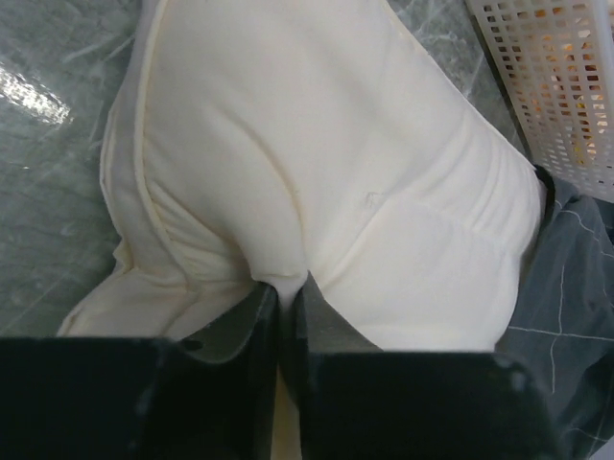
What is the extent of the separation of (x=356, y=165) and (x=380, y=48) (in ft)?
0.238

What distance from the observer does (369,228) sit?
213 millimetres

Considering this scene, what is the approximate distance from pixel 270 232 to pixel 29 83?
0.374 ft

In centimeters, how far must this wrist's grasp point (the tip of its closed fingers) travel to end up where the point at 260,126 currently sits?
6.7

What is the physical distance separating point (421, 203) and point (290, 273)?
0.141 m

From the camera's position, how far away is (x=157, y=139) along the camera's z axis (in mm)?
149

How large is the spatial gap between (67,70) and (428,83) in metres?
0.205

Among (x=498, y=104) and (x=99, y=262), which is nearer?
(x=99, y=262)

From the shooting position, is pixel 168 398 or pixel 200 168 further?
pixel 200 168

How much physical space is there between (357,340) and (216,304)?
7.9cm

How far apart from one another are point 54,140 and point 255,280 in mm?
108

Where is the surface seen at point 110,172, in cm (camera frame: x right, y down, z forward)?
(-7.9, -2.4, 15.2)

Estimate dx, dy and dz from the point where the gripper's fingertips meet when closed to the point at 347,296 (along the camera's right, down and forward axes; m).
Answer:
(0.028, 0.016, 0.051)

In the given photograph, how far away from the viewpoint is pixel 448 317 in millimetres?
255

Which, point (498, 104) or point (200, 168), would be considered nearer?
point (200, 168)

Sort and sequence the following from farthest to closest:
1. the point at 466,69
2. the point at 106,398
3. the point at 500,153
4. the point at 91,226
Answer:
the point at 466,69 → the point at 500,153 → the point at 91,226 → the point at 106,398

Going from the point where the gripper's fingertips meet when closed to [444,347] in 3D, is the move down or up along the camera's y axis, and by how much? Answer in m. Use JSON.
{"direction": "down", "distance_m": 0.059}

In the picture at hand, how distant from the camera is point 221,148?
151 millimetres

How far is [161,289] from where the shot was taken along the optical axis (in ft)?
0.495

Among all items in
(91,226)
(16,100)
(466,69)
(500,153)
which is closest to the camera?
(16,100)

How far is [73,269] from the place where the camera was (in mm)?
168

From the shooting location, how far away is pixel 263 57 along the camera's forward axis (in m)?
0.166

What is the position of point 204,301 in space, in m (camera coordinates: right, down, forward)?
(-0.039, 0.027, 0.146)

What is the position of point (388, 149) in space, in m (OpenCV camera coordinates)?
(0.049, -0.050, 0.224)

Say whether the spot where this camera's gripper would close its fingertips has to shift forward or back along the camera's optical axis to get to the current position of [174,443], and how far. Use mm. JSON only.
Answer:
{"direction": "back", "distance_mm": 99}

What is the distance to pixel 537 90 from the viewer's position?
343 mm

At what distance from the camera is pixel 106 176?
0.153 metres
